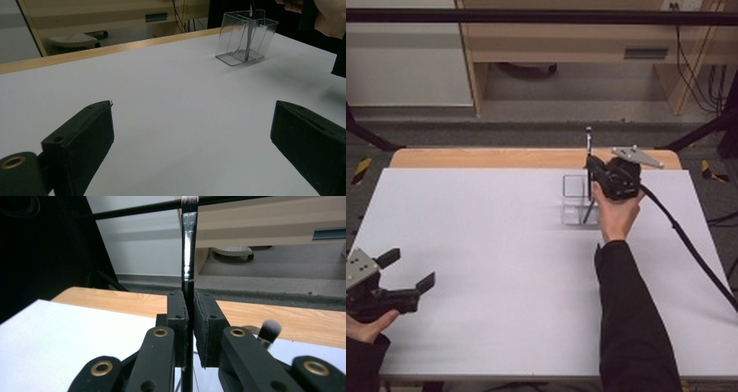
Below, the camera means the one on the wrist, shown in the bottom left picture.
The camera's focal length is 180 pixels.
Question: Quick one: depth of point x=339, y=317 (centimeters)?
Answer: 27.9 cm

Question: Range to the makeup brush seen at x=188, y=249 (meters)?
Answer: 0.090 m

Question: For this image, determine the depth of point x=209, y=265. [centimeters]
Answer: 178.4 cm

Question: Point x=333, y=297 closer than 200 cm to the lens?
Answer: Yes

